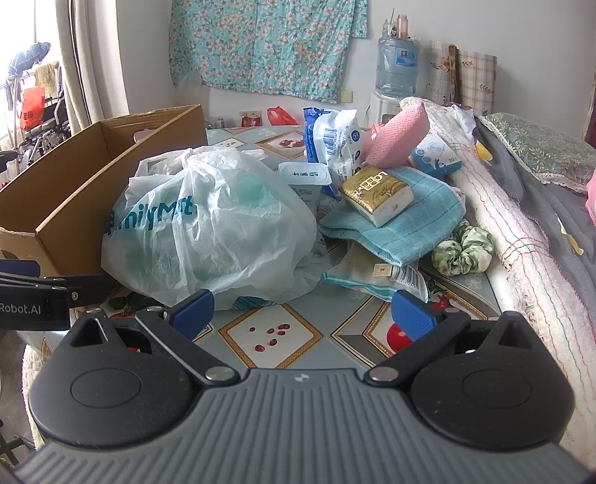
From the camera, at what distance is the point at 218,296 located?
0.829 ft

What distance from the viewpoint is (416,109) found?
0.328 metres

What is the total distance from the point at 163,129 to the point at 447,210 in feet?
1.389

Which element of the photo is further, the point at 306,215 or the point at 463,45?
the point at 463,45

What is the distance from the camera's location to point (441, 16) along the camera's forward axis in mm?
1256

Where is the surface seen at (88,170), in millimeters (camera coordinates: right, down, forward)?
(-481, -128, 490)

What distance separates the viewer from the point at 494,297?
264mm

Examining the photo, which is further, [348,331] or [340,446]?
[348,331]

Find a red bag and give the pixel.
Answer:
[31,107]

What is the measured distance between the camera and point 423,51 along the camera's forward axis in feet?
4.652

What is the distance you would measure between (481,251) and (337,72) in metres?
1.847

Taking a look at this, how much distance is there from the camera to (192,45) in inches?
65.09

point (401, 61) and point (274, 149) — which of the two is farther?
point (401, 61)

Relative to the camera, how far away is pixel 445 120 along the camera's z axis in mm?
561

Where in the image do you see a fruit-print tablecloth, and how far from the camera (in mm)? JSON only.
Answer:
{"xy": [271, 330], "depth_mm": 257}

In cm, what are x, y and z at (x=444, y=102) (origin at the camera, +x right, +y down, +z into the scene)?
(95.3, -81.8, 152.2)

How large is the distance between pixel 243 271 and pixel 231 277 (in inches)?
0.50

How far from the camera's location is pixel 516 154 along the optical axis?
481 mm

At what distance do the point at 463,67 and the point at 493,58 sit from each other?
10.46 inches
